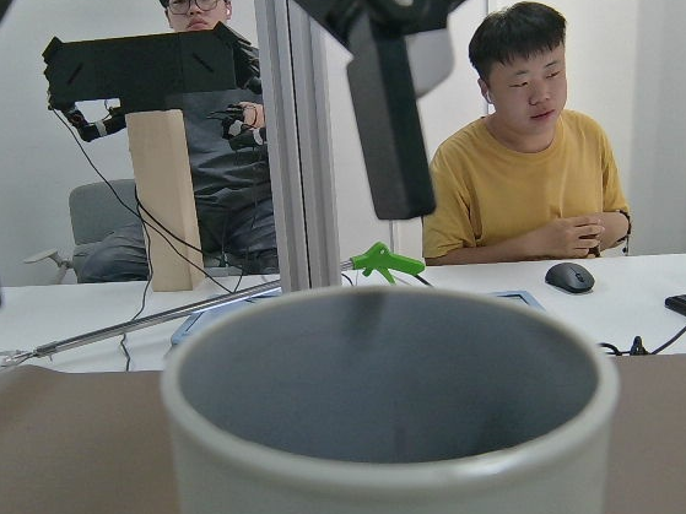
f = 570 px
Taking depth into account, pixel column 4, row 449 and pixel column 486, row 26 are 41 inches apart.
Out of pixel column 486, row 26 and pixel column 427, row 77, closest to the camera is pixel column 427, row 77.
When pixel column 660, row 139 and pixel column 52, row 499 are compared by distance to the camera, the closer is pixel column 52, row 499.
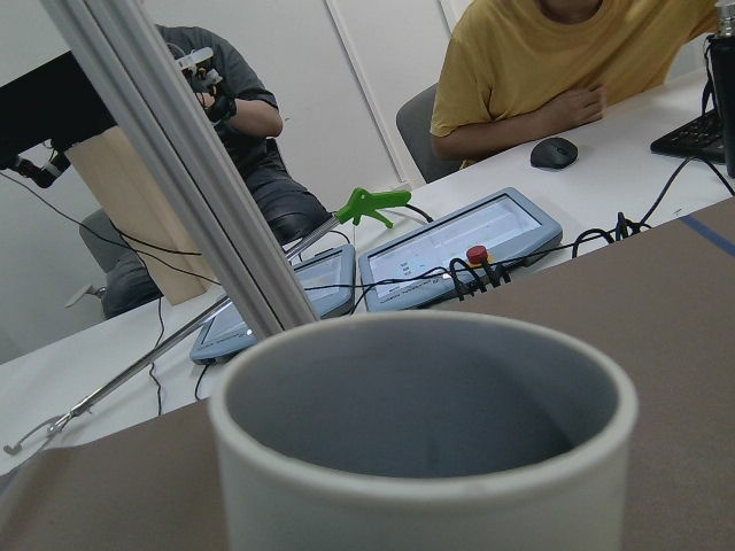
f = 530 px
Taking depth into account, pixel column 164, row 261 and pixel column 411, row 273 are 25 inches apart.
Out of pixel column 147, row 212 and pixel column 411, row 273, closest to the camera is pixel column 411, row 273.
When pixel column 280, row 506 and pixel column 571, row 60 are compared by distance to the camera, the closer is pixel column 280, row 506.
